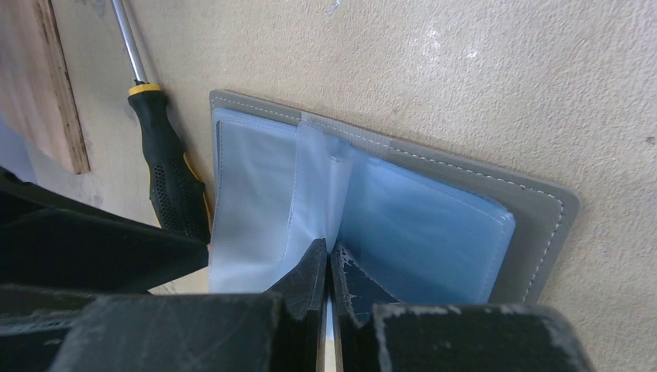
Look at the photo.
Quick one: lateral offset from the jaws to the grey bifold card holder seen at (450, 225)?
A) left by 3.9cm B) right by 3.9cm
B
